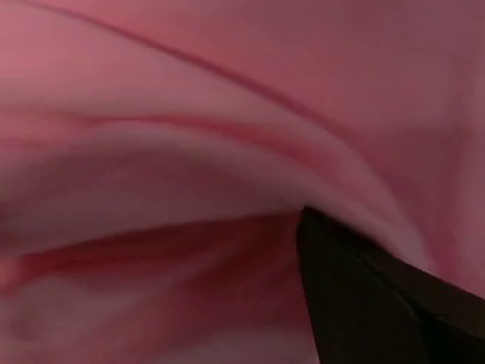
range to the wrinkled pink cloth @ [139, 105] from gripper tips	31 millimetres
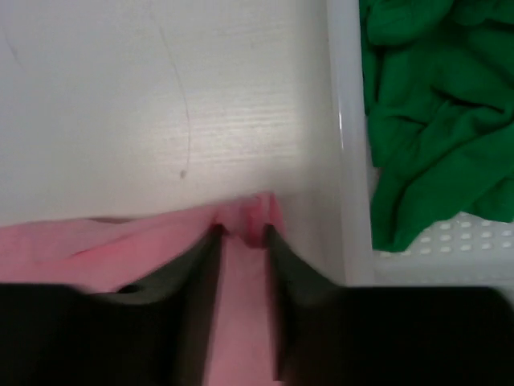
range to the wrinkled pink cloth @ [99, 256] from gripper tips	163 millimetres
